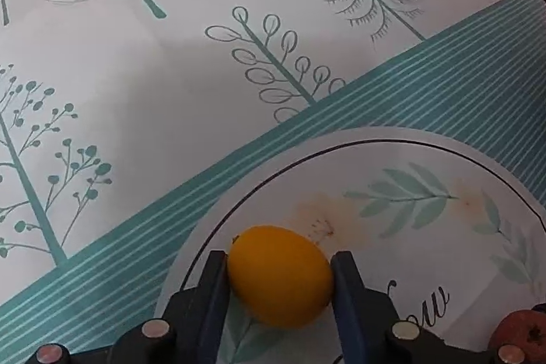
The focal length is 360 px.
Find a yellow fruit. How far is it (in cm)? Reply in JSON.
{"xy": [279, 283], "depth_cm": 10.3}
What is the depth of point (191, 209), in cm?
13.7
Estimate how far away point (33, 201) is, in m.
0.13
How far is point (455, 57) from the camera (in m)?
0.18
